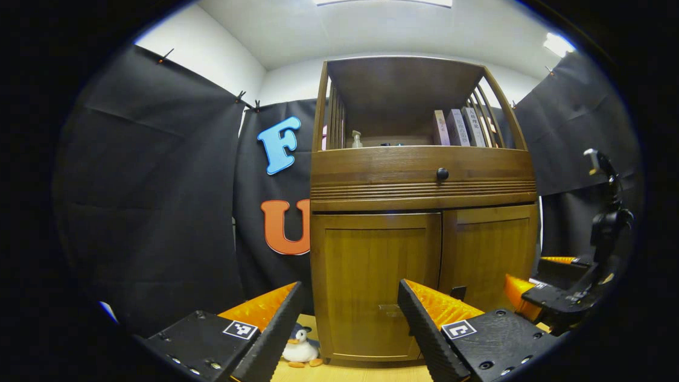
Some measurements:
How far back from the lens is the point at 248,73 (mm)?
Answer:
roughly 1517 mm
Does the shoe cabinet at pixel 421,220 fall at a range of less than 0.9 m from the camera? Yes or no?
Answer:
yes
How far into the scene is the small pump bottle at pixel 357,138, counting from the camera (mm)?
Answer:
roughly 804 mm
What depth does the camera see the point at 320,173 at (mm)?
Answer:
roughly 415 mm
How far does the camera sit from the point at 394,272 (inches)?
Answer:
roughly 14.0 in
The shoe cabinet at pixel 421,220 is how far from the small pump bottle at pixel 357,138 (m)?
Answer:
roughly 0.560 m
